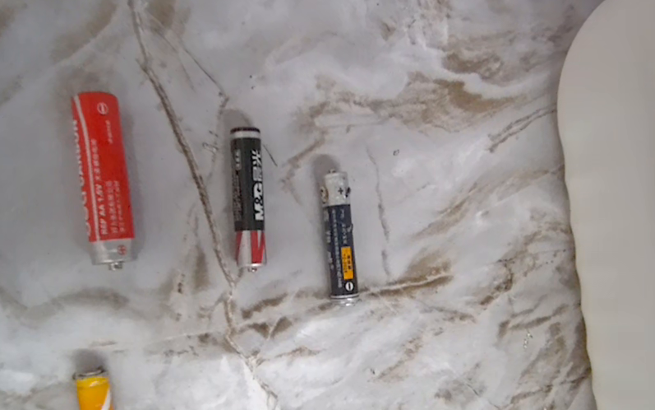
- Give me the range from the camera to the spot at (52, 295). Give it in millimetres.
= 174
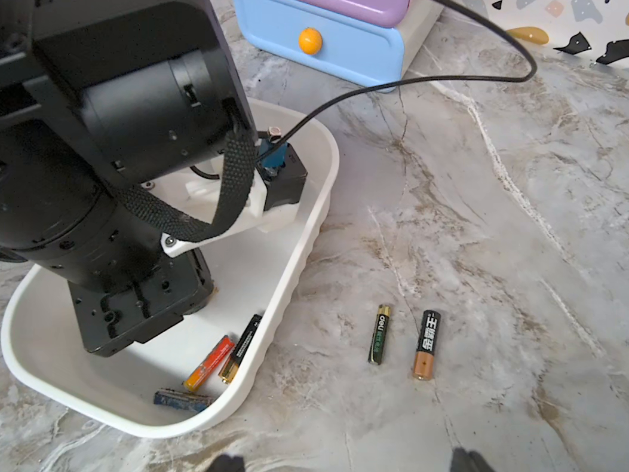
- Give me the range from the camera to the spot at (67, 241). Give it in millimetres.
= 186
